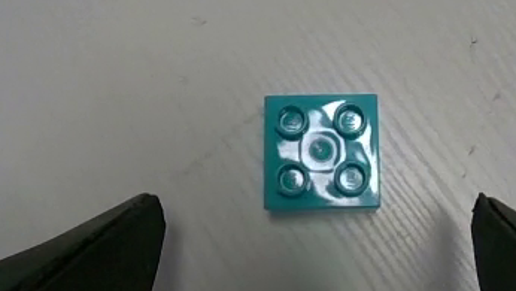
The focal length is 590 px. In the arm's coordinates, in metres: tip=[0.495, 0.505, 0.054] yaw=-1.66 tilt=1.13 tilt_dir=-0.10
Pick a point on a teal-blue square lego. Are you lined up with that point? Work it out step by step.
Teal-blue square lego: at (322, 152)
Spot straight below the gripper: (316, 214)
Offset right in the image: about 0.002 m
Offset up in the image: about 0.016 m
Image right, in the arm's axes = (cos(yaw), sin(yaw)) = (cos(-1.66), sin(-1.66)) = (-0.089, -0.996)
Image up, in the arm's axes = (-sin(yaw), cos(yaw)) = (0.996, -0.089)
Move = offset right * image right + offset up * image up = 0.002 * (-0.089, -0.996) + 0.016 * (0.996, -0.089) = (0.016, -0.003) m
New position = tip + move = (0.495, 0.505) + (0.016, -0.003) = (0.511, 0.502) m
Distance to move = sqrt(0.016^2 + (-0.003)^2) = 0.016 m
Lined up (within 0.02 m)? 0.016 < 0.02, so yes
